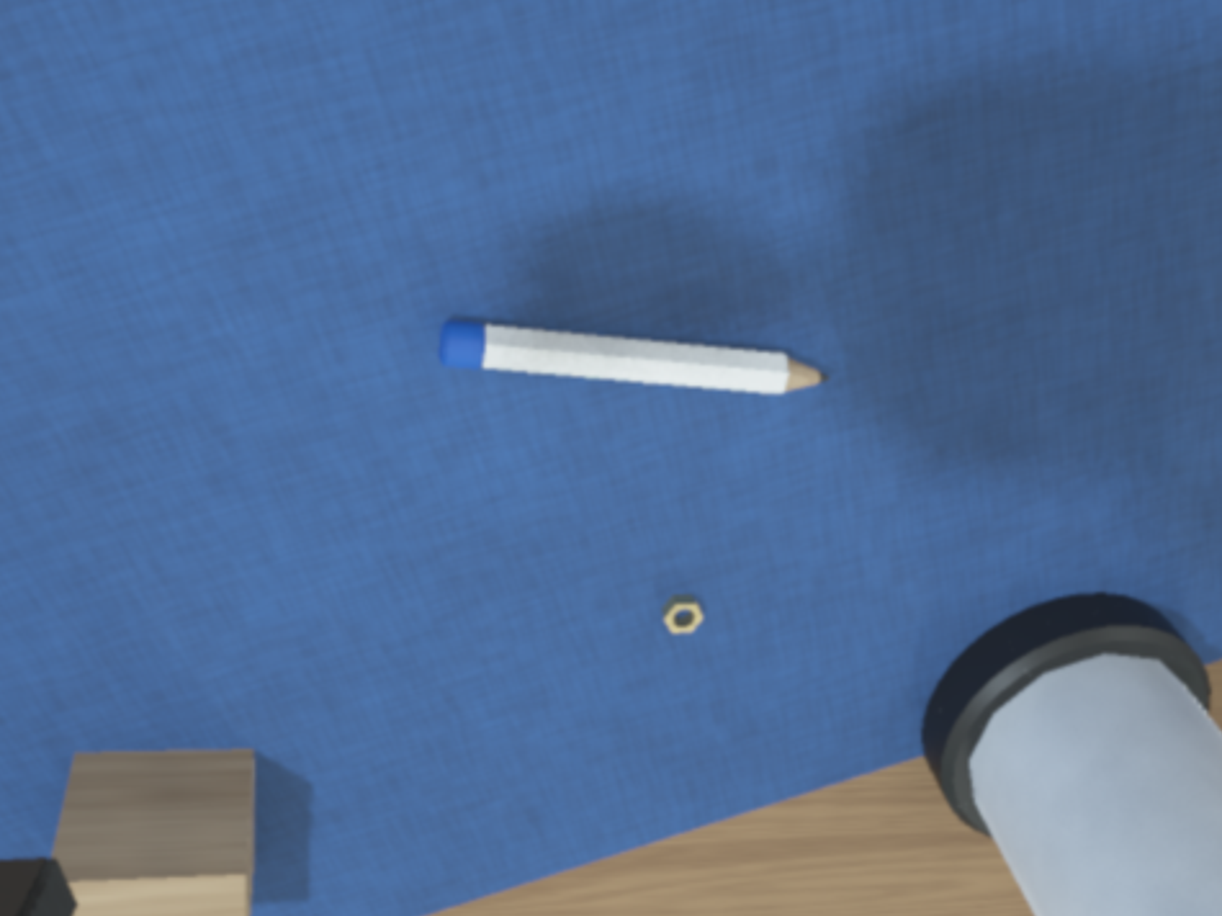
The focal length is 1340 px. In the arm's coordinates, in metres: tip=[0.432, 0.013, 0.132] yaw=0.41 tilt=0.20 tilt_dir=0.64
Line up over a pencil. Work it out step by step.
Pencil: at (621, 358)
Going straight down, the gripper lands at: (474, 116)
Offset right in the image ≈ 0.028 m
Offset up in the image ≈ -0.058 m
Image right, in the arm's axes = (cos(yaw), sin(yaw)) = (cos(0.41), sin(0.41)) = (0.917, 0.399)
Image up, in the arm's axes = (-sin(yaw), cos(yaw)) = (-0.399, 0.917)
Move = offset right × image right + offset up × image up = 0.028 × (0.917, 0.399) + (-0.058) × (-0.399, 0.917) = (0.049, -0.042) m
New position = tip + move = (0.432, 0.013) + (0.049, -0.042) = (0.481, -0.029) m
Length of the move = √(0.049² + (-0.042)²) = 0.065 m
Lined up before moving (within 0.02 m)? 0.065 ≥ 0.02, so no
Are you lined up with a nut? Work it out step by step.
Nut: at (683, 621)
Going straight down, the gripper lands at: (474, 116)
Offset right in the image ≈ 0.043 m
Offset up in the image ≈ -0.146 m
Image right, in the arm's axes = (cos(yaw), sin(yaw)) = (cos(0.41), sin(0.41)) = (0.917, 0.399)
Image up, in the arm's axes = (-sin(yaw), cos(yaw)) = (-0.399, 0.917)
Move = offset right × image right + offset up × image up = 0.043 × (0.917, 0.399) + (-0.146) × (-0.399, 0.917) = (0.098, -0.117) m
New position = tip + move = (0.432, 0.013) + (0.098, -0.117) = (0.530, -0.104) m
Length of the move = √(0.098² + (-0.117)²) = 0.153 m
Lined up (within 0.02 m)? 0.153 ≥ 0.02, so no
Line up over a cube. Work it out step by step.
Cube: at (155, 876)
Going straight down, the gripper lands at: (474, 116)
Offset right in the image ≈ -0.100 m
Offset up in the image ≈ -0.166 m
Image right, in the arm's axes = (cos(yaw), sin(yaw)) = (cos(0.41), sin(0.41)) = (0.917, 0.399)
Image up, in the arm's axes = (-sin(yaw), cos(yaw)) = (-0.399, 0.917)
Move = offset right × image right + offset up × image up = -0.100 × (0.917, 0.399) + (-0.166) × (-0.399, 0.917) = (-0.025, -0.192) m
New position = tip + move = (0.432, 0.013) + (-0.025, -0.192) = (0.407, -0.179) m
Length of the move = √((-0.025)² + (-0.192)²) = 0.194 m
Lined up before moving (within 0.02 m)? 0.194 ≥ 0.02, so no
